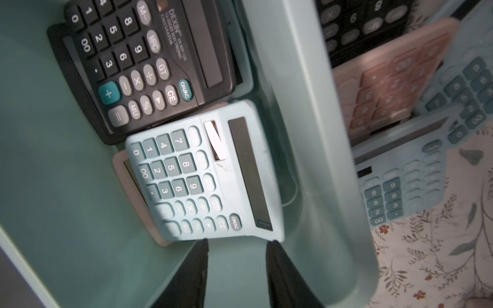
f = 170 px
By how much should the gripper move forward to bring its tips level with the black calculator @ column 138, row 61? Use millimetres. 108
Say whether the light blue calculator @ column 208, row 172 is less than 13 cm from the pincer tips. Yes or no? yes
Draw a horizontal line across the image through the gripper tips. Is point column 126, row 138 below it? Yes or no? no
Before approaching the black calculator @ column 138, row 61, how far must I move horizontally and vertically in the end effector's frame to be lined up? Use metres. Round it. left 0.09; up 0.09
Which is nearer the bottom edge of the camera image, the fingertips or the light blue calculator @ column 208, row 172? the fingertips
